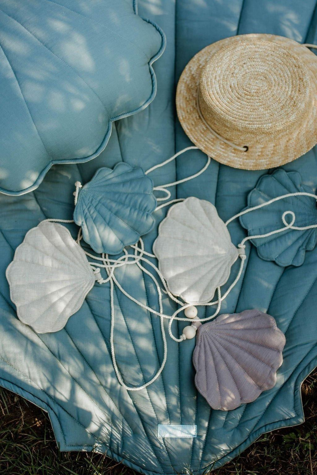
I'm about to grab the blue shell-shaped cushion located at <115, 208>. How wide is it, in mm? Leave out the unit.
156
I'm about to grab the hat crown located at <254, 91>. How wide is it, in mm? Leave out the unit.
181
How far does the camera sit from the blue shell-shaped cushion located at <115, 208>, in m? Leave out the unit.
1.091
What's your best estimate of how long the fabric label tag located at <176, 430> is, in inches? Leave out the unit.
2.4
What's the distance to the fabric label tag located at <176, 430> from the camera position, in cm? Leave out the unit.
101.8
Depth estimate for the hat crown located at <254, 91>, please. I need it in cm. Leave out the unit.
105.7
